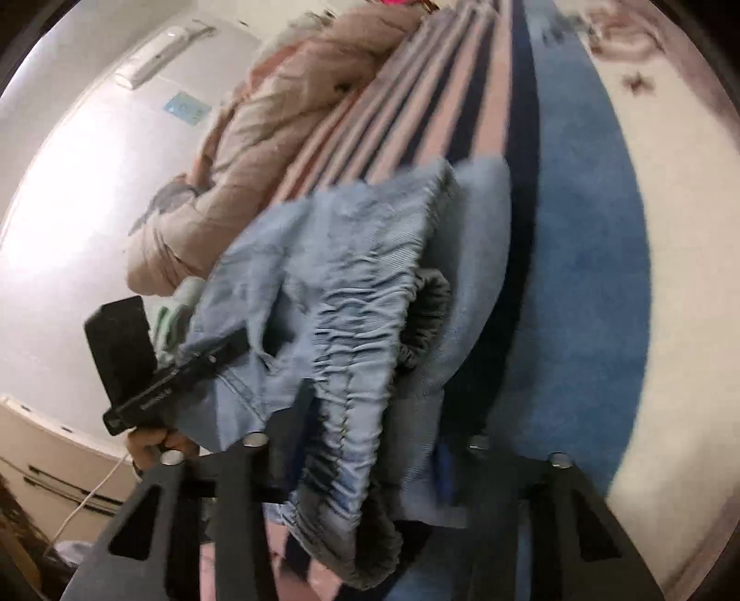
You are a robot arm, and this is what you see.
### Tell me the distance between the camera and pixel x=210, y=350.
1. 42.8 centimetres 2. 20.0 centimetres
2. 20.0 centimetres

### Now determine: pixel x=493, y=400 or pixel x=344, y=527, which is farther from the camera?
1. pixel x=493, y=400 2. pixel x=344, y=527
1. pixel x=493, y=400

### For pixel x=350, y=167 and pixel x=303, y=526, which is farther from the camera?
1. pixel x=350, y=167 2. pixel x=303, y=526
1. pixel x=350, y=167

### what is distance of pixel x=174, y=253 to the camera
1. 35.0 centimetres 2. 62.7 centimetres
2. 62.7 centimetres

### Please compute the straight-line distance between pixel x=303, y=526 and pixel x=344, y=527.
1. 3.1 centimetres 2. 2.0 centimetres
2. 2.0 centimetres

### Please tell me the depth of pixel x=236, y=495 as seen from the camera.
1. 5.5 centimetres 2. 9.8 centimetres 3. 17.4 centimetres
1. 5.5 centimetres

### For the log: distance between pixel x=174, y=253 and pixel x=236, y=495?
1. 76.9 centimetres 2. 39.4 centimetres 3. 150.2 centimetres
1. 76.9 centimetres

